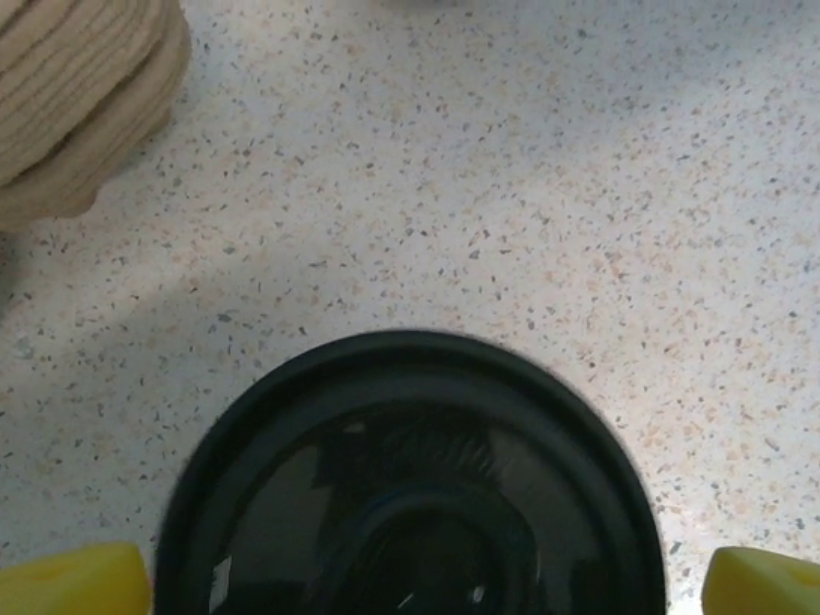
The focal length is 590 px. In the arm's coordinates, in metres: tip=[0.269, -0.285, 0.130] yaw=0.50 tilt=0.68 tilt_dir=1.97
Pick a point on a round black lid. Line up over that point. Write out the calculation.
Round black lid: at (408, 511)
Spot straight below the gripper: (423, 575)
Gap right in the image ~ -0.003 m
Gap up in the image ~ 0.009 m
Image right, in the arm's axes = (cos(yaw), sin(yaw)) = (cos(0.50), sin(0.50)) = (0.878, 0.479)
Image up, in the arm's axes = (-sin(yaw), cos(yaw)) = (-0.479, 0.878)
Move = gap right * image right + gap up * image up = -0.003 * (0.878, 0.479) + 0.009 * (-0.479, 0.878) = (-0.007, 0.006) m
Goal = tip + move = (0.269, -0.285) + (-0.007, 0.006) = (0.262, -0.279) m
Distance to move = sqrt((-0.007)**2 + 0.006**2) = 0.009 m
Lined up to begin with (within 0.02 m)? 0.009 < 0.02, so yes
